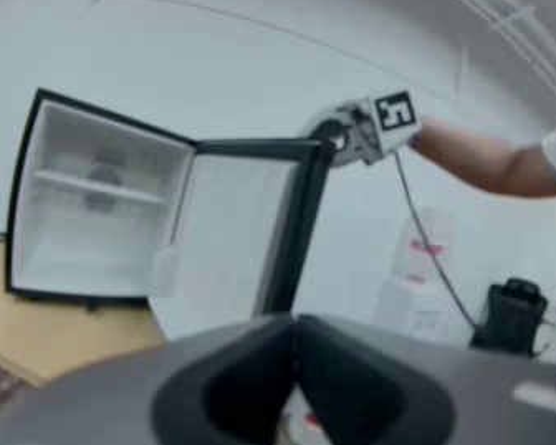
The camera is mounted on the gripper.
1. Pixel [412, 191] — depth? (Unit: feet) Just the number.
4.7
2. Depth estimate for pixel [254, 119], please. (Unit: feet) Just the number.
4.2
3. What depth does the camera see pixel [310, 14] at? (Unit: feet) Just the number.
4.1
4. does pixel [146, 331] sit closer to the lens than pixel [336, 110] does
no
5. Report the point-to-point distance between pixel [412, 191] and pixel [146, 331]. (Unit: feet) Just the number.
5.1
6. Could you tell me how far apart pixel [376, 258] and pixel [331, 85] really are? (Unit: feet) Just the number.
3.6
